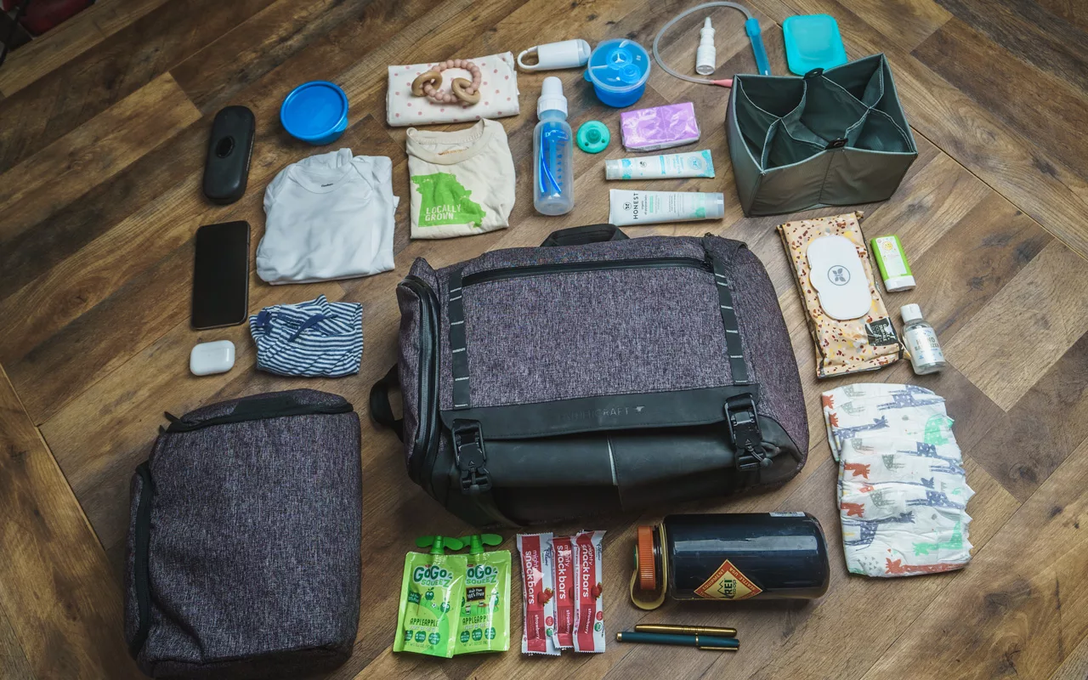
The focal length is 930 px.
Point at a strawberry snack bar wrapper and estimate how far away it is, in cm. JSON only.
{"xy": [537, 593], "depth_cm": 111.9}
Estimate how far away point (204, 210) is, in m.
1.352
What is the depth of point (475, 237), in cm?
130.4
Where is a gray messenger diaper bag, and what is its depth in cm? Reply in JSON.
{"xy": [595, 379], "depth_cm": 104.2}
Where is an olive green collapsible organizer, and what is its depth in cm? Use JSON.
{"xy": [817, 137], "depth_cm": 129.9}
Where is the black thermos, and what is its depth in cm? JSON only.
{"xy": [731, 558], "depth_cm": 105.1}
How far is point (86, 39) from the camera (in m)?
1.470
